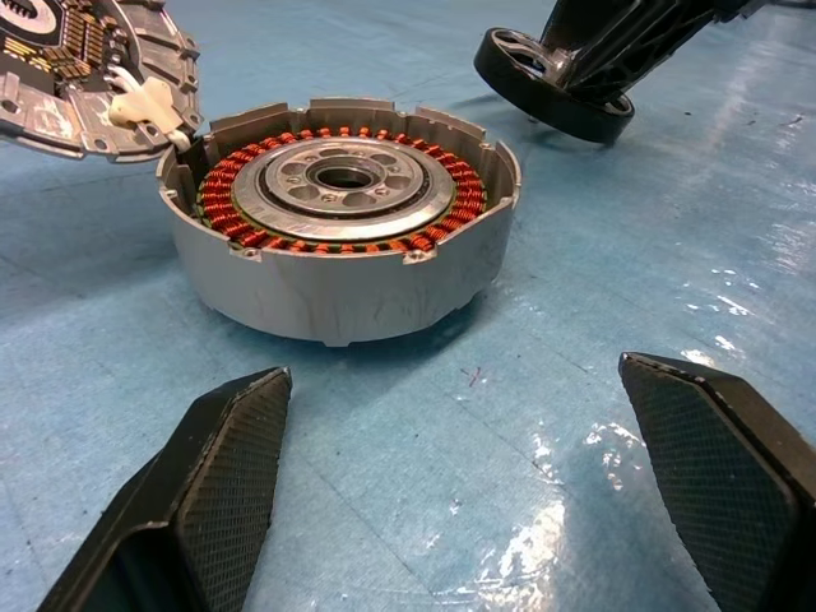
Q1. Which side of the lid do I nudge, left or right, so it ends up closer to the middle of the image?
A. left B. right
A1. A

Q2. If the squat round silver motor housing were turned to face toward the lid, which way would it face in the image, right or left?
A. left B. right
A2. A

